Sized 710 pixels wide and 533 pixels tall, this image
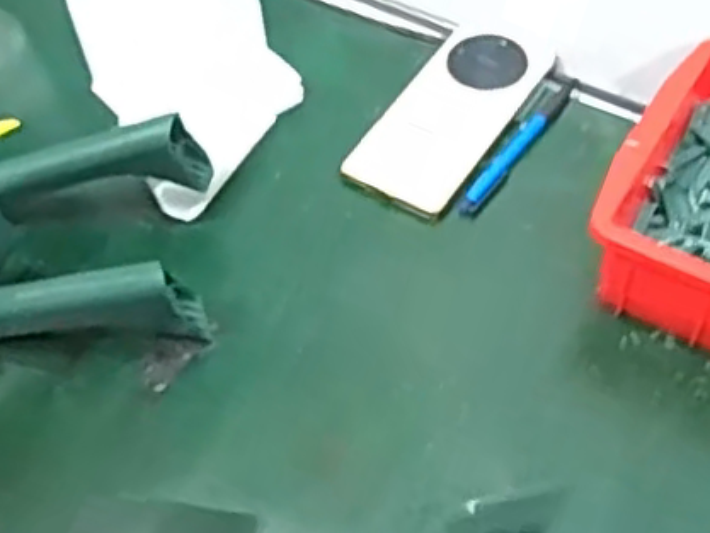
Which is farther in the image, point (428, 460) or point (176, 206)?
point (176, 206)

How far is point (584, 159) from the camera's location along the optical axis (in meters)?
0.638

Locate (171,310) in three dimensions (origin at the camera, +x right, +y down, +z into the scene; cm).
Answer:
(-9.9, 2.5, 55.5)

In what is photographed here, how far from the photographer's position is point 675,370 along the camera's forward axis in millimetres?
540

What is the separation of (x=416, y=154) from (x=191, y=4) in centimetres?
19.6

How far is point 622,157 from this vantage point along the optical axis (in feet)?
1.783

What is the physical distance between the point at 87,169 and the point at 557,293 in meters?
0.278

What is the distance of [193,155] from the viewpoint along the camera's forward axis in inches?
24.30

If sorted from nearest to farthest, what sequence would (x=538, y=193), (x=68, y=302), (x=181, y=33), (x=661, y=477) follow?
(x=661, y=477) < (x=68, y=302) < (x=538, y=193) < (x=181, y=33)

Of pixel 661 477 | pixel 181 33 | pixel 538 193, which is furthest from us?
pixel 181 33

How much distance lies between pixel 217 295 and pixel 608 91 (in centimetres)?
29.5

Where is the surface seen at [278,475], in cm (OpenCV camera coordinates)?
(-4.0, 11.1, 52.3)

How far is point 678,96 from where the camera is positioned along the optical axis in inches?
22.45

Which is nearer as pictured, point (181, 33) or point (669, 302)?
point (669, 302)

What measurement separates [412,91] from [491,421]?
25.1 centimetres

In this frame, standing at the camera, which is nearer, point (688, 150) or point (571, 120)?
point (688, 150)

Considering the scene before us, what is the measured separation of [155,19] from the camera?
0.697m

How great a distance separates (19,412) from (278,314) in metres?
0.150

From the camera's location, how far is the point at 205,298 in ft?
1.982

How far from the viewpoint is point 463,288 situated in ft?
1.928

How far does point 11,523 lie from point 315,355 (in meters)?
0.179

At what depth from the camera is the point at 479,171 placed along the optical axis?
0.639 metres

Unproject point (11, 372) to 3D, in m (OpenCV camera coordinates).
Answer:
(-0.191, 0.061, 0.584)
